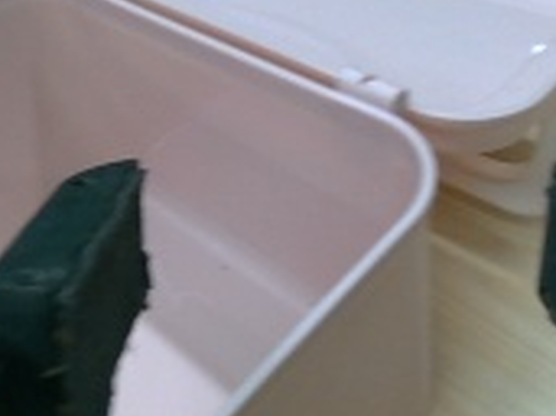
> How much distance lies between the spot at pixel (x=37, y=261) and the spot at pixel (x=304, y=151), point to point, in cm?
around 15.4 centimetres
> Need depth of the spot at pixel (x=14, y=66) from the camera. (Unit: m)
around 0.302 metres
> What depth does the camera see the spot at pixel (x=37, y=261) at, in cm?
around 7.4 centimetres
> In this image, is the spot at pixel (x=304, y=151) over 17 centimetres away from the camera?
yes
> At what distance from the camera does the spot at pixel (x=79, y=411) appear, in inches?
around 3.0 inches
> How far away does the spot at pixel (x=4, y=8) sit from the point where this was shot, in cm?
around 28.7 centimetres
